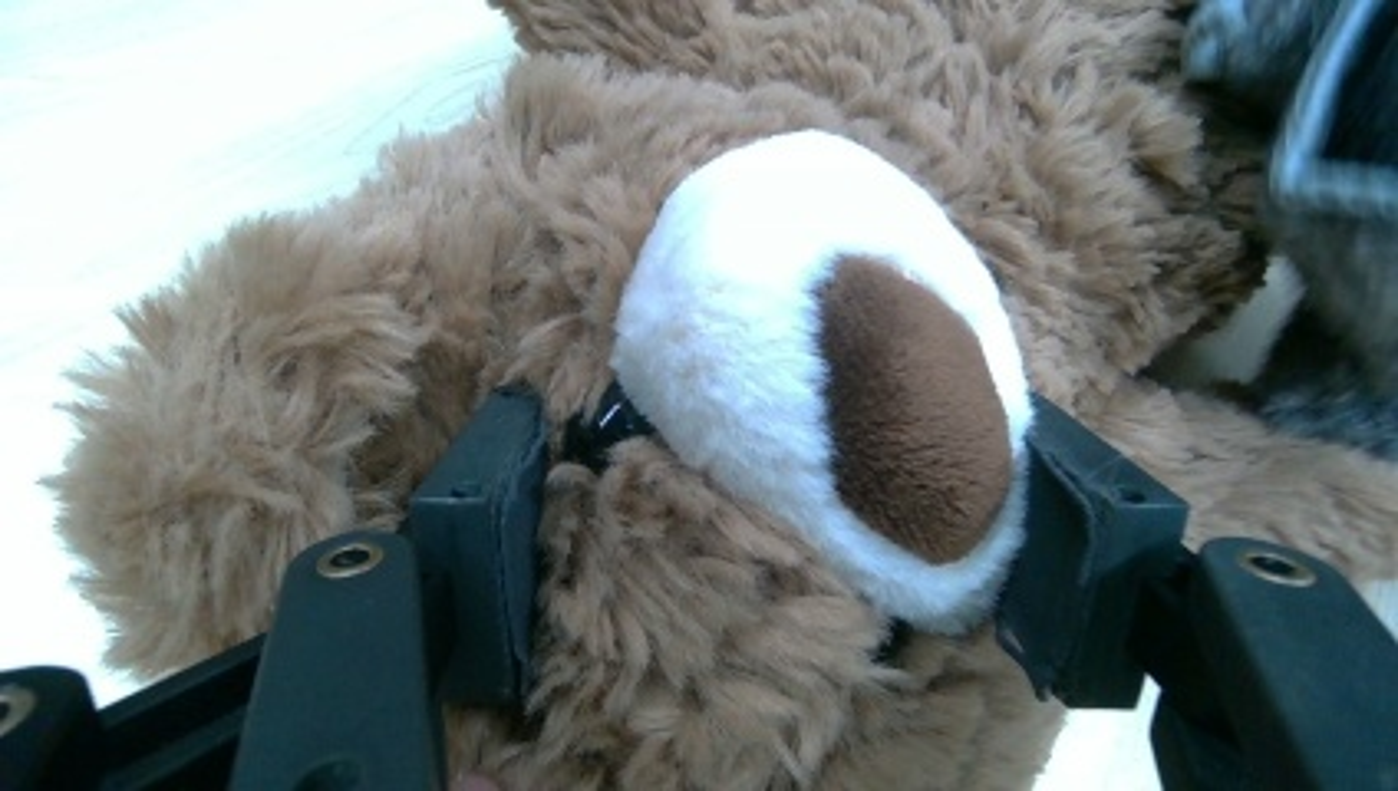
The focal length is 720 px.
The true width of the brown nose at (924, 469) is 2 centimetres.
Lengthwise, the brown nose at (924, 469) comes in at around 3 centimetres.
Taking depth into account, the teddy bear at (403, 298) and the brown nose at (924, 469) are 7 centimetres apart.
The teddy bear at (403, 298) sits 9 centimetres from the camera.
